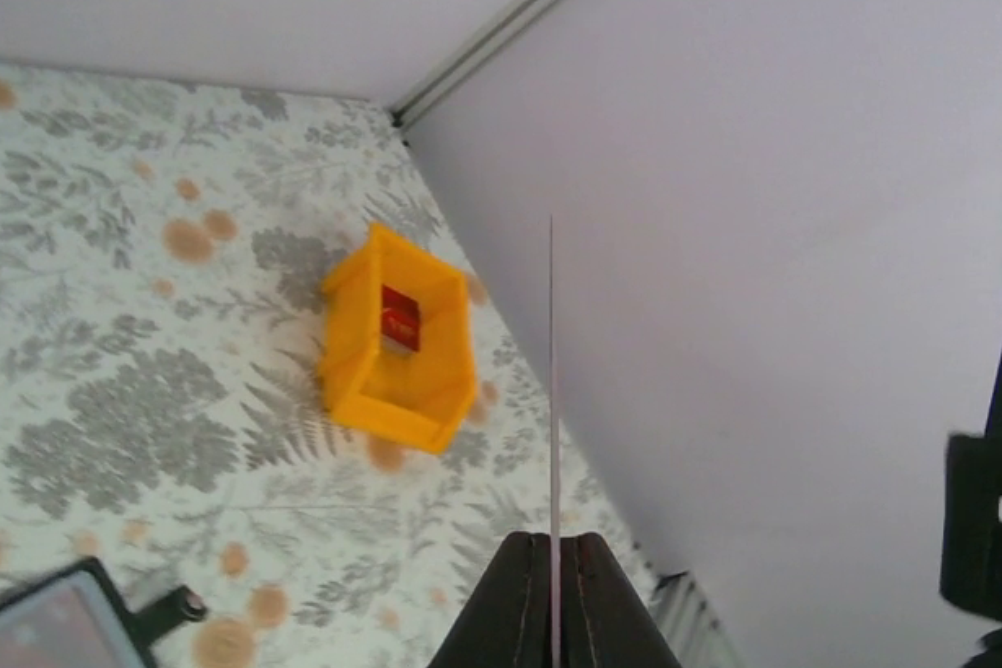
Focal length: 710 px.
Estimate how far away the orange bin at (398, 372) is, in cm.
65.4
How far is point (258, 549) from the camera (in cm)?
48.5
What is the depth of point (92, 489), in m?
0.420
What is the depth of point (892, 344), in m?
0.782
